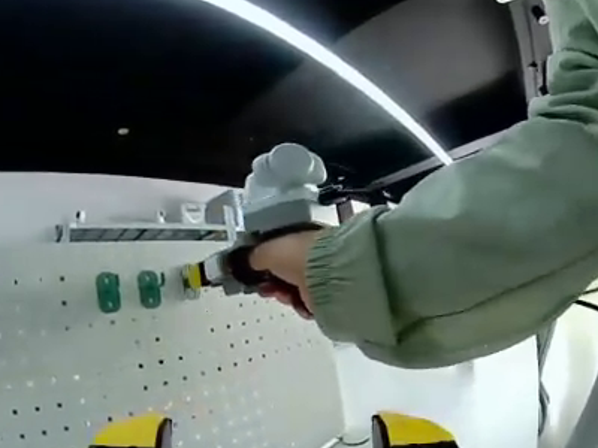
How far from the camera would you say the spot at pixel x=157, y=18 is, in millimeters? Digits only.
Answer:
1709
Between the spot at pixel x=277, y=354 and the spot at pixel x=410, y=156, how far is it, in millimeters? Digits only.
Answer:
4817
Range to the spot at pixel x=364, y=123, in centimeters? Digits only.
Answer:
365.4
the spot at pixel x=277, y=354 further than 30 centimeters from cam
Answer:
yes
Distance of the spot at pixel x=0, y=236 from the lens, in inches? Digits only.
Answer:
68.8
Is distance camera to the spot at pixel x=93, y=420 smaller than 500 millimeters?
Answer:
yes
